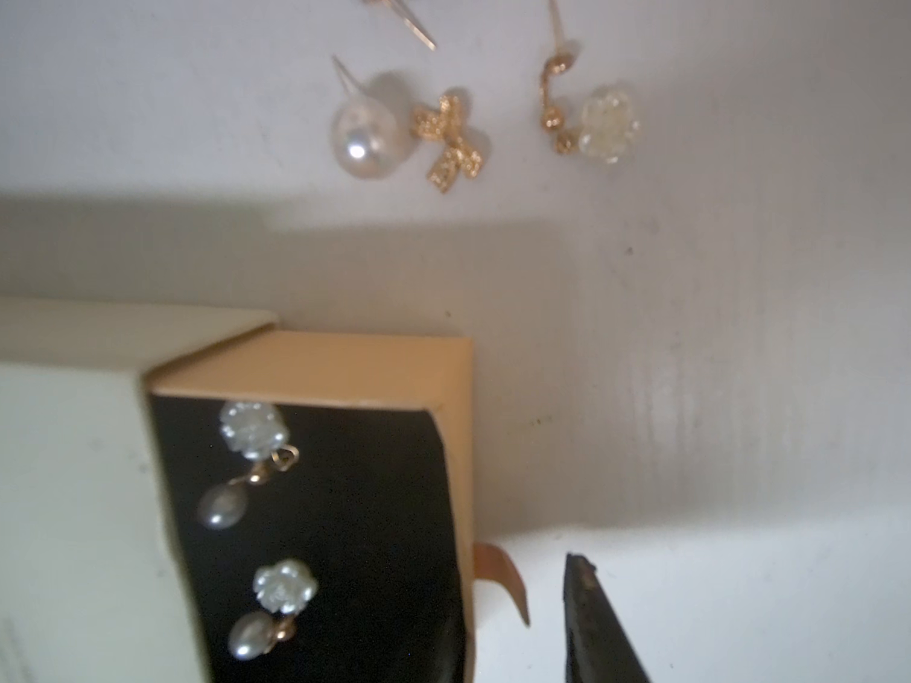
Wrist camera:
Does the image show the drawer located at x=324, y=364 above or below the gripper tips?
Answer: above
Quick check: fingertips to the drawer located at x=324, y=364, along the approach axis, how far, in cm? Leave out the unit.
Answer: 0.5
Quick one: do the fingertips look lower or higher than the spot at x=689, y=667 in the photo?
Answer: higher
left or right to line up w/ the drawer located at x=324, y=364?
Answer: left
